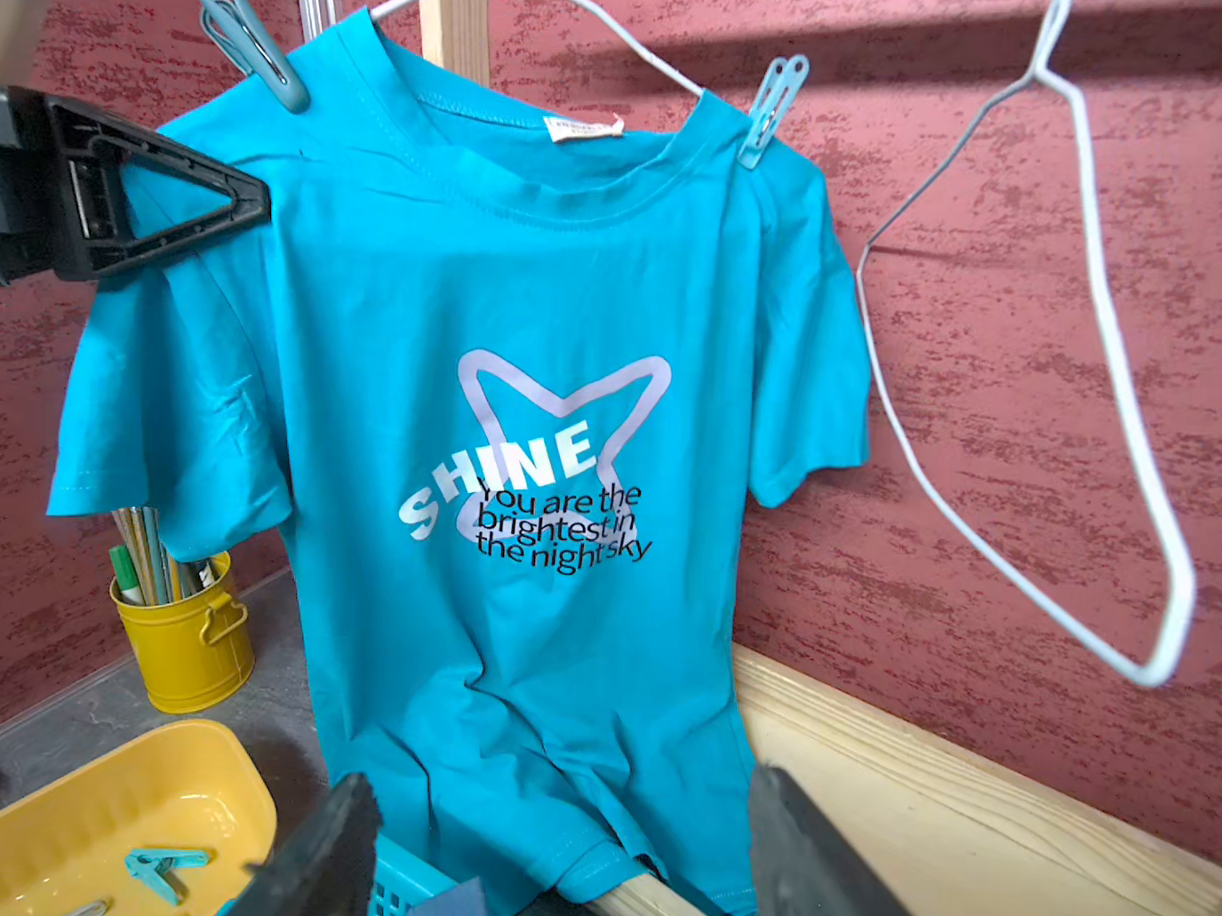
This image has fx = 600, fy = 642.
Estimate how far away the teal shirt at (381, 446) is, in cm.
35.5
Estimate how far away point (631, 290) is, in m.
0.378
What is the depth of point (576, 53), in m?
0.513
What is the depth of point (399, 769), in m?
0.446
